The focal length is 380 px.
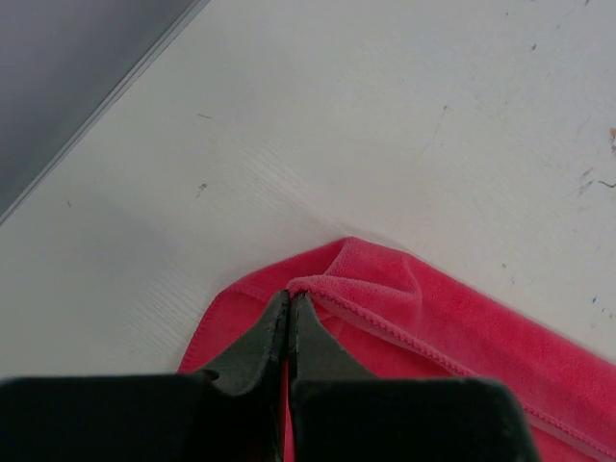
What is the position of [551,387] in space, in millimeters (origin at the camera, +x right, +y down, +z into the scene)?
(166, 107, 260)

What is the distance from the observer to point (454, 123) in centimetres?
27.6

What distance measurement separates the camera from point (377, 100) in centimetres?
27.0

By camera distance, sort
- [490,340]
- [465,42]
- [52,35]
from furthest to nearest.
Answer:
[465,42], [490,340], [52,35]

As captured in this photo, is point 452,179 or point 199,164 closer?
point 199,164

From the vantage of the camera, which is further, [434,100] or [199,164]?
[434,100]

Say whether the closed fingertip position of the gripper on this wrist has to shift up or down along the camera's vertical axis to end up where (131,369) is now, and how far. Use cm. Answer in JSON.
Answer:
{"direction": "down", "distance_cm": 6.2}

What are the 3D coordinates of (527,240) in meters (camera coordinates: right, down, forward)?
(0.159, 0.004, 0.277)

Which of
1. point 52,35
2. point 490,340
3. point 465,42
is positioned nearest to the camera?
point 52,35

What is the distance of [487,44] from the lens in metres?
0.283

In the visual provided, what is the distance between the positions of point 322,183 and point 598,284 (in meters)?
0.223

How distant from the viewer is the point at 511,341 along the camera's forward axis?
26.2 centimetres

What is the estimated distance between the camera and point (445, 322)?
0.255 meters

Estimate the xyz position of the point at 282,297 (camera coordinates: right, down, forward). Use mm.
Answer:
(-11, 22, 132)

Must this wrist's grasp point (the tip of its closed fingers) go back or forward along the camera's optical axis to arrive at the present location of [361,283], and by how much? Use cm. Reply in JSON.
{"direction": "forward", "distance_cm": 7.8}

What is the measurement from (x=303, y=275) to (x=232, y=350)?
16.2 centimetres

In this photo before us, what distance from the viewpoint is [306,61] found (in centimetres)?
26.6

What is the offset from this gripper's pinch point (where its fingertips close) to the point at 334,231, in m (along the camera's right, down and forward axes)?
(0.022, -0.026, 0.112)

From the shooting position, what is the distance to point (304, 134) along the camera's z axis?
26.2 centimetres

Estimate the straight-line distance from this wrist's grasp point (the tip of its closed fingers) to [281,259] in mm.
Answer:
108

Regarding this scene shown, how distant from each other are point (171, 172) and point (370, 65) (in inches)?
6.29

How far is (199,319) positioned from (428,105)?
0.726ft

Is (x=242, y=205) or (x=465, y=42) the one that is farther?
(x=465, y=42)

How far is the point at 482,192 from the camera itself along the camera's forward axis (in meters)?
0.275

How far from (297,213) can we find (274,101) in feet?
0.262

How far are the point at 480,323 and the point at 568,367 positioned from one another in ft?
0.241

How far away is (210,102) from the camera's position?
25.6 centimetres
